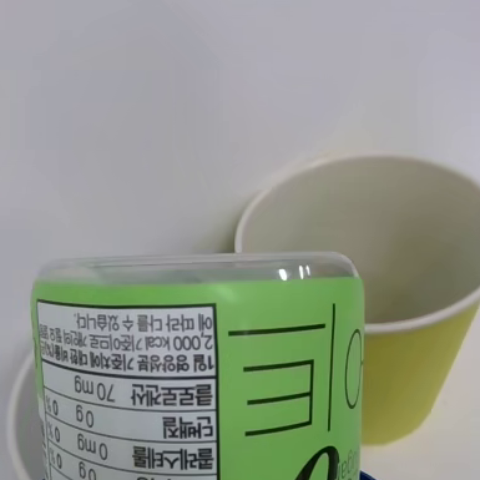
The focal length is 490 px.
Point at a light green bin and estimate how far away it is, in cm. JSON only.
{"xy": [399, 284], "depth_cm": 48.4}
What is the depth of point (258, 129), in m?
0.407
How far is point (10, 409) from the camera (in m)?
0.352
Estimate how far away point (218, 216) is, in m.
0.433
